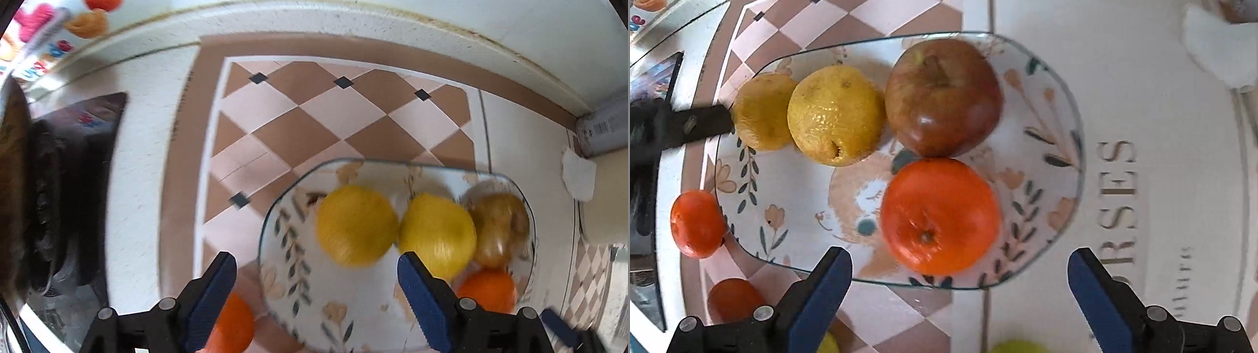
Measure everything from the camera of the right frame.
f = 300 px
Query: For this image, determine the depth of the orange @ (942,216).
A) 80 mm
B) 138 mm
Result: B
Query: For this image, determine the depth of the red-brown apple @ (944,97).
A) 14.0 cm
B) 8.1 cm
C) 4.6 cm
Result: A
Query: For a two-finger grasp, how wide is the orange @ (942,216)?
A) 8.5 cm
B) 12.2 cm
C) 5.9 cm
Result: C
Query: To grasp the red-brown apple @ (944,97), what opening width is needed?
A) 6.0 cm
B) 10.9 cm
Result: A
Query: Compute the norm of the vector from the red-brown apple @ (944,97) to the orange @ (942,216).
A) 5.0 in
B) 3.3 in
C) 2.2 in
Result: C
